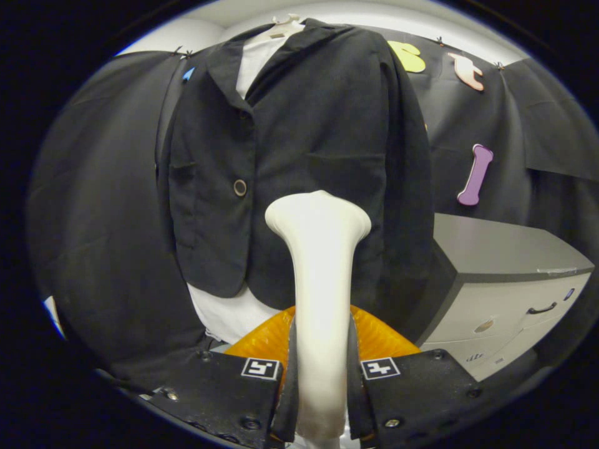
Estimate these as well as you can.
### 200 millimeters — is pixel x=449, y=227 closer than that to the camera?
No.

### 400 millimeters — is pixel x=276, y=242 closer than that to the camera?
Yes.

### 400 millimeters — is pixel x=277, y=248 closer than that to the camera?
Yes.

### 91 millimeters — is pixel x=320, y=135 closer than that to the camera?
No.

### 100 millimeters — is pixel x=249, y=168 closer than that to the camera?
No.

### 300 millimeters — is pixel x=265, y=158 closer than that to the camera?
Yes.

